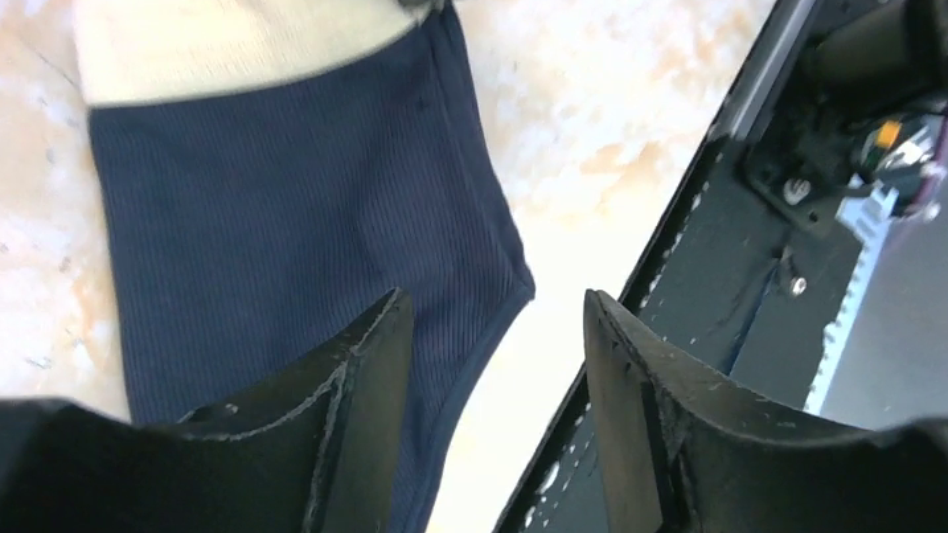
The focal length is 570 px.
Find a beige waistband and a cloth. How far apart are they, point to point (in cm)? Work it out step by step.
Beige waistband: pixel (242, 29), depth ≈ 21.6 cm
Cloth: pixel (302, 191), depth ≈ 22.5 cm
Difference across the image ≈ 6.4 cm
Depth difference = 22.5 - 21.6 = 0.9 cm
Distance = √(difference across the image² + depth difference²) = √(6.4² + 0.9²) = 6.5 cm
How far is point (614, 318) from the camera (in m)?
0.12
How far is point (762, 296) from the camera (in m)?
0.31
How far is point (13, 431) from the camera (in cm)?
3.3
